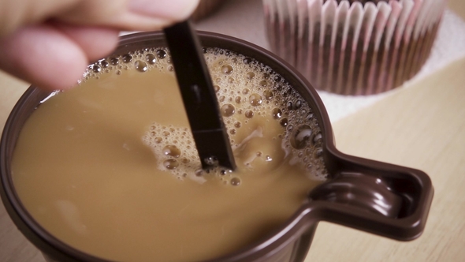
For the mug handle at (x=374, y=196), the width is 15mm.
